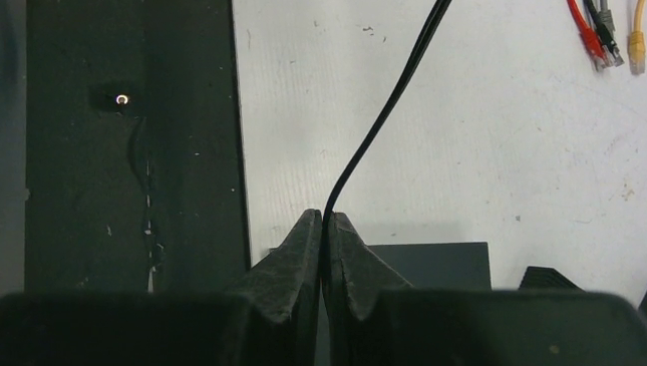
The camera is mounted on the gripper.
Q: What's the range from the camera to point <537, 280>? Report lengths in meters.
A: Point <537, 280> sits about 0.337 m away.
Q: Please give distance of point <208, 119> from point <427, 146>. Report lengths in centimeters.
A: Around 17.1 cm, point to point.
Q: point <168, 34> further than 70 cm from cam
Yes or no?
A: no
